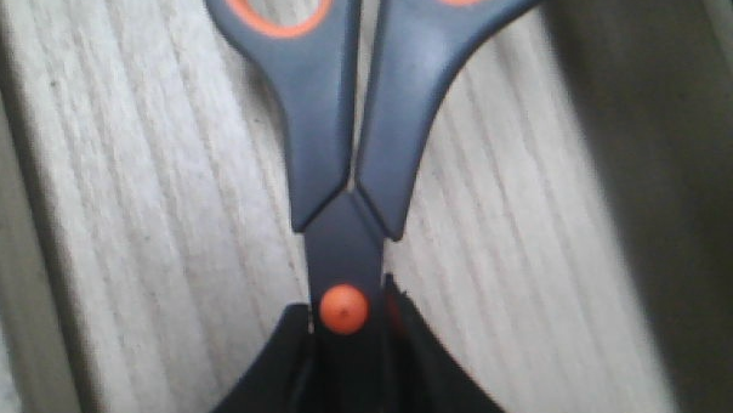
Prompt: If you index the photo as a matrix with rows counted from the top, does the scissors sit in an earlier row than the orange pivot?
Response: Yes

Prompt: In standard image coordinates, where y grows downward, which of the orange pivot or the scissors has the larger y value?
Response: The orange pivot

